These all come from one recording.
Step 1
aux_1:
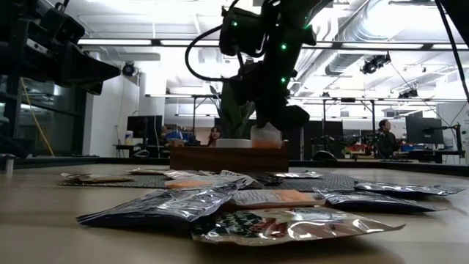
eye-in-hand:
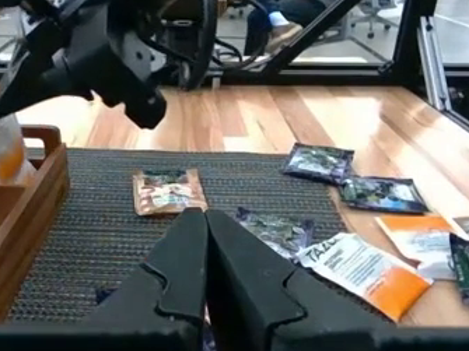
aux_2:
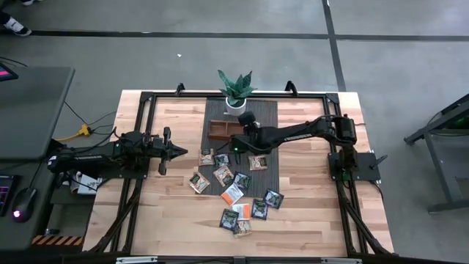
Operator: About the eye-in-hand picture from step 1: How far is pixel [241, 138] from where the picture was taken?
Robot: Roughly 56.3 cm
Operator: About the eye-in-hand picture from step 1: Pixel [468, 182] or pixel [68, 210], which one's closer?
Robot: Pixel [68, 210]
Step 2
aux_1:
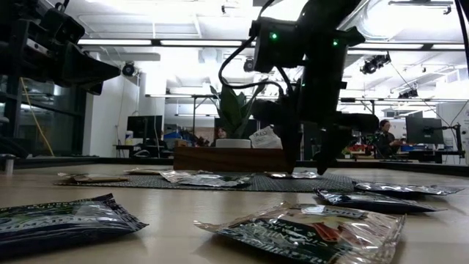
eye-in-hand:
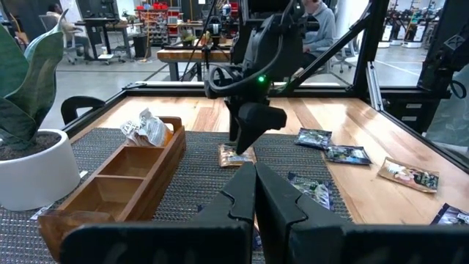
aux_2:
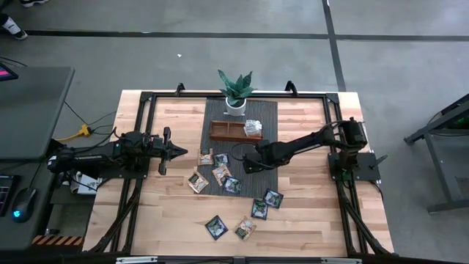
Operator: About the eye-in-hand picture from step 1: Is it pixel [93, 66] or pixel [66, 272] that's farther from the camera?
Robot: Pixel [66, 272]
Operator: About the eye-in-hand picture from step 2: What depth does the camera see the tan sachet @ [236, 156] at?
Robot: Roughly 43.2 cm
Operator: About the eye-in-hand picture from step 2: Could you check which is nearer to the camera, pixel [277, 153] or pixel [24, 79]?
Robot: Pixel [24, 79]
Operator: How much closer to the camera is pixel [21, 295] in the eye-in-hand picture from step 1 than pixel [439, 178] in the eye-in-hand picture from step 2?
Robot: 7.1 cm
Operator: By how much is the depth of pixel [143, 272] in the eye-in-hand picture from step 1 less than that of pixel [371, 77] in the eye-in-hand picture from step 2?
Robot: 60.5 cm
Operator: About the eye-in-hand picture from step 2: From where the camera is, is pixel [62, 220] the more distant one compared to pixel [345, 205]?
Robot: No
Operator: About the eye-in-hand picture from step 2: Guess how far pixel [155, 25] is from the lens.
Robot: Roughly 390.4 cm
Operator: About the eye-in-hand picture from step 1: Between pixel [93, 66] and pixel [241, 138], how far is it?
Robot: Roughly 30.3 cm
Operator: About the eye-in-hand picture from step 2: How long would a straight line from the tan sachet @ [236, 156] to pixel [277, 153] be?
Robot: Roughly 7.8 cm
